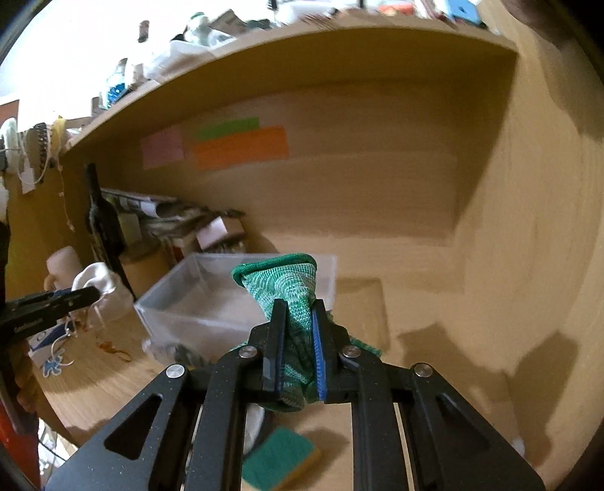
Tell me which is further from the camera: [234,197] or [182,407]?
[234,197]

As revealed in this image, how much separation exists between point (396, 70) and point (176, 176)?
0.477m

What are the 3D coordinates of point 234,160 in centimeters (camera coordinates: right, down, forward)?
(-11.7, -17.4, 41.9)

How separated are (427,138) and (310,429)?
1.450 ft

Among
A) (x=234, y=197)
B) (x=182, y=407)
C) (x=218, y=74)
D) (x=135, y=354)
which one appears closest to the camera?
(x=182, y=407)

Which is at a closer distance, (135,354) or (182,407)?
(182,407)

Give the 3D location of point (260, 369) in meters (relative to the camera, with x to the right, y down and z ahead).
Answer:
(-0.012, 0.040, 0.070)

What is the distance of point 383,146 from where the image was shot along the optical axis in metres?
0.347

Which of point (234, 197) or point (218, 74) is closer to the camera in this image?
point (218, 74)

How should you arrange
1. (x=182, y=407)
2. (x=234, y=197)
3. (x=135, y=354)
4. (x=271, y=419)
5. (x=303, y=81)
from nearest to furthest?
1. (x=182, y=407)
2. (x=271, y=419)
3. (x=135, y=354)
4. (x=303, y=81)
5. (x=234, y=197)

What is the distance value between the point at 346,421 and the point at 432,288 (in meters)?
0.259

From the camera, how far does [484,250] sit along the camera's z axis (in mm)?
251

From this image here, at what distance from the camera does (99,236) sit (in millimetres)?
303

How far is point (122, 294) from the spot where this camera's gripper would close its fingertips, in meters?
0.183

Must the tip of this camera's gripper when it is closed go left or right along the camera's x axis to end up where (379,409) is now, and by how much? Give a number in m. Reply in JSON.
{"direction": "right", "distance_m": 0.021}

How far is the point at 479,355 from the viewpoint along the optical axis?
0.650 ft

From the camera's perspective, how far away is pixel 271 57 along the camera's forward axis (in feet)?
0.602

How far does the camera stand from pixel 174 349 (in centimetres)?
21.5

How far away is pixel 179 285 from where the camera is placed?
1.113 feet

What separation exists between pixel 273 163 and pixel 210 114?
0.562 ft

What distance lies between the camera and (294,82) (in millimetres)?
296

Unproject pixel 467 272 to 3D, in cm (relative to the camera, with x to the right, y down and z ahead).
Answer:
(28.4, 3.7, 30.6)

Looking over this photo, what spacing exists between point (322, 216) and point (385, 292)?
18.0cm

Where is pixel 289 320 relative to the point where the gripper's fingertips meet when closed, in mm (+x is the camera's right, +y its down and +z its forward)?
(-3, -5, -28)

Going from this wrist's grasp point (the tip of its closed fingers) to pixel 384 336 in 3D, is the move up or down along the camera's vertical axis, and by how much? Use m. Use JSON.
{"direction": "down", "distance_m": 0.074}

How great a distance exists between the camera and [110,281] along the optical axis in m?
0.172

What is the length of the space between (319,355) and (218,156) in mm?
444
